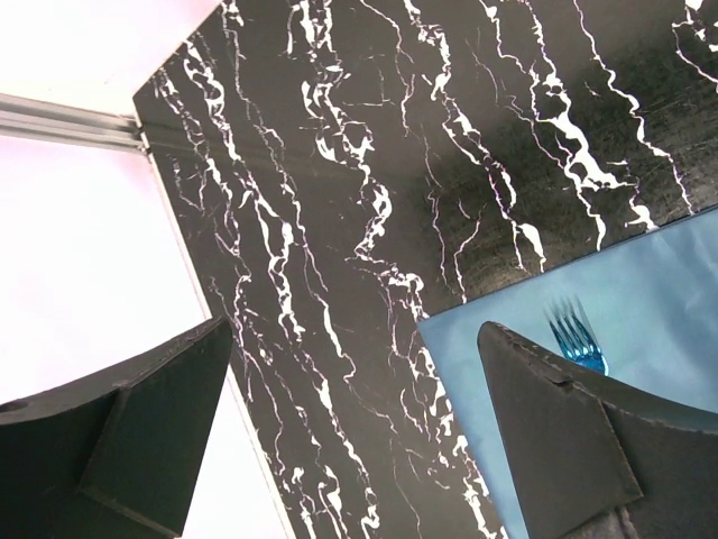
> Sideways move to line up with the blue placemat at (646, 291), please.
19.0 cm right
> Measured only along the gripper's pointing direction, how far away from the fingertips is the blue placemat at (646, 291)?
about 9.6 cm
